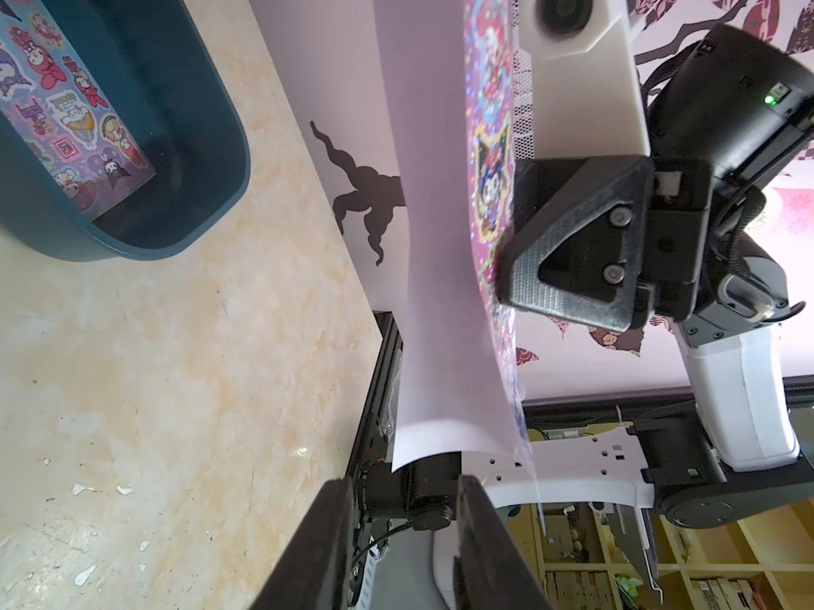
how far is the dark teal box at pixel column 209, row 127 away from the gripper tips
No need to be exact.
299 millimeters
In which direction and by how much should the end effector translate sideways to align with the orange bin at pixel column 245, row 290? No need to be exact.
no orange bin visible
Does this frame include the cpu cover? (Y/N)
N
